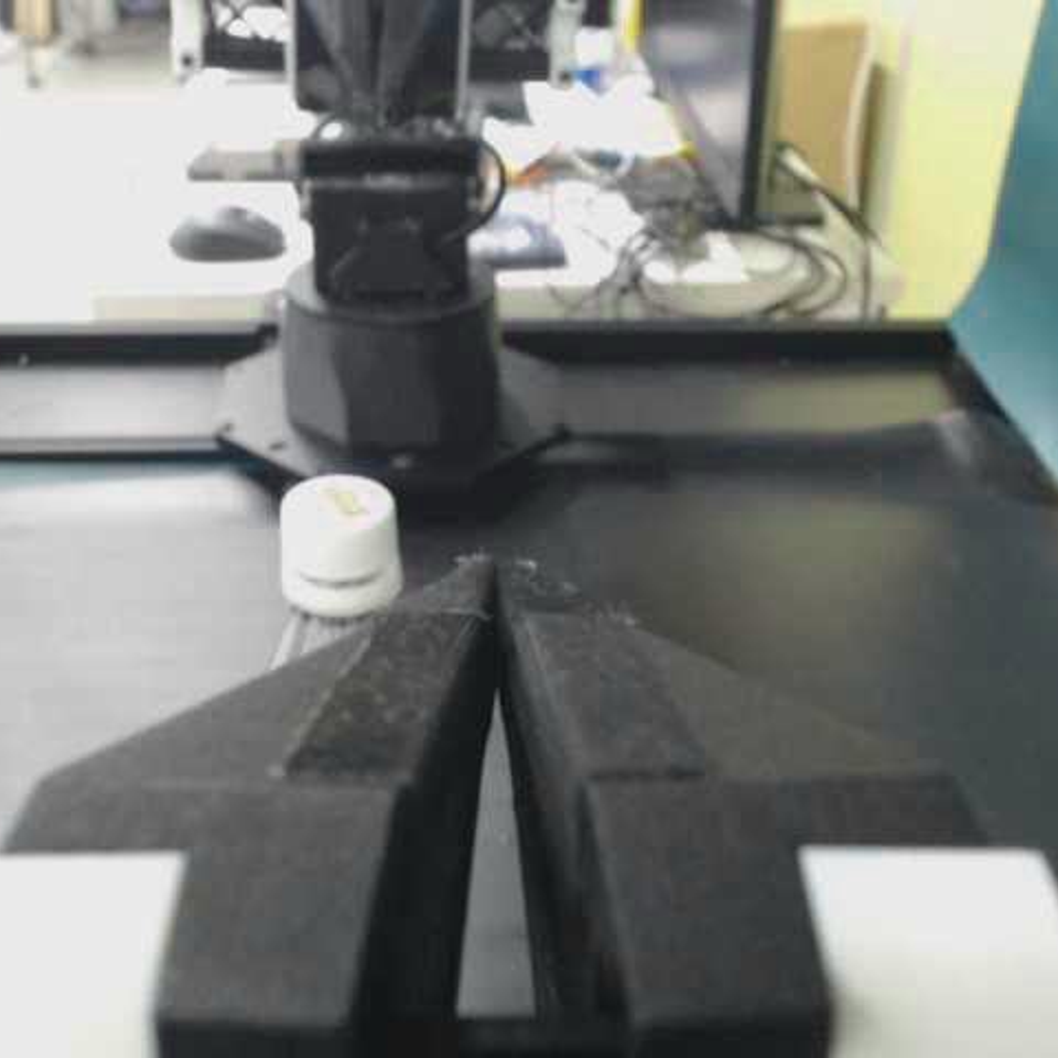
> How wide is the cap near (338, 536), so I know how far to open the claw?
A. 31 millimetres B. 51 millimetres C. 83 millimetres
A
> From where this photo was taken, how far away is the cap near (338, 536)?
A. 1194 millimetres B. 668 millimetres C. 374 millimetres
C
